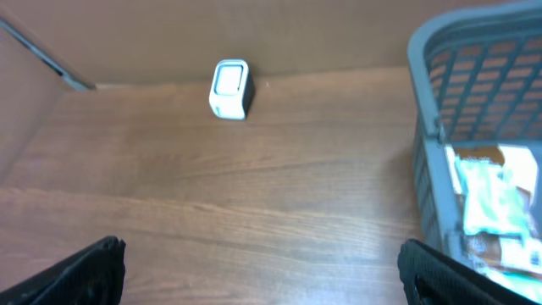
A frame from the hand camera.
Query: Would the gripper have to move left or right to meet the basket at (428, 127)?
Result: right
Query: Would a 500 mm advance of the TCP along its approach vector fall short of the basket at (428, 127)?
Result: no
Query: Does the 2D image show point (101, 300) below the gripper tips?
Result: yes
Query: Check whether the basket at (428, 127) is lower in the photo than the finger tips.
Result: no
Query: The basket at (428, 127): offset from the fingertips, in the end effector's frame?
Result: right by 159 mm, down by 21 mm and forward by 189 mm
